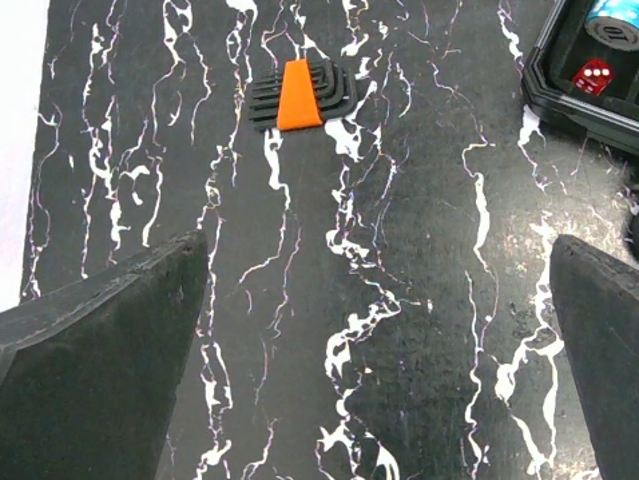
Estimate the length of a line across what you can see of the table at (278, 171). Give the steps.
Actual span ≈ 43.2 cm
Edges: (34, 171), (616, 171)
Span in pixels = 616 - 34 = 582 px
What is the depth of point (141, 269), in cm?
11.3
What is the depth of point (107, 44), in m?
0.465
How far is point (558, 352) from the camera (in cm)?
34.4
